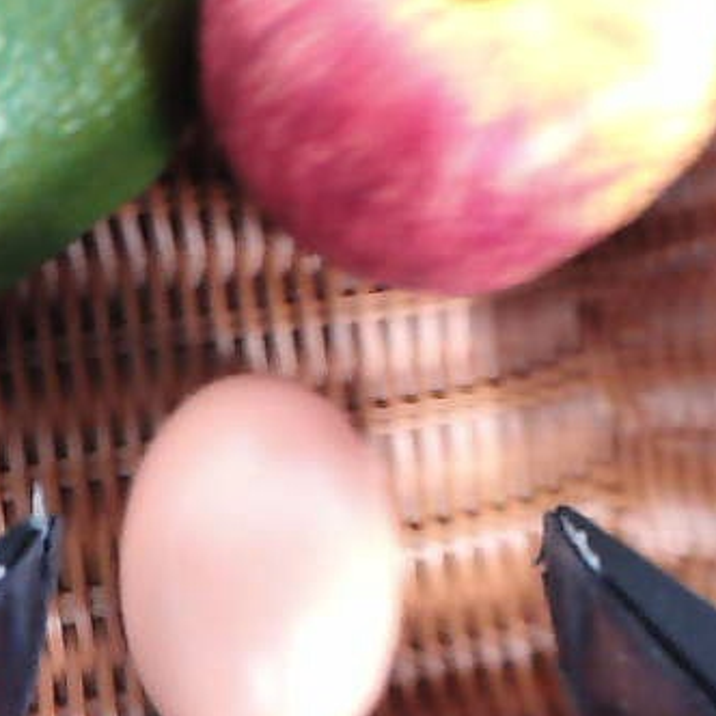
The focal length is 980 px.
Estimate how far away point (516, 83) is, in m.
0.108
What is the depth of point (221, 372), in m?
0.176
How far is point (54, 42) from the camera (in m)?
0.127
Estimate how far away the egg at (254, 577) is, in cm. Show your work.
Actual size: about 4.3 cm
Endpoints: (119, 577), (402, 577)
Apparent size = 402 - 119 = 283 px
Distance from the camera = focal length * actual size / apparent size = 980 * 4.3 / 283 = 14.9 cm
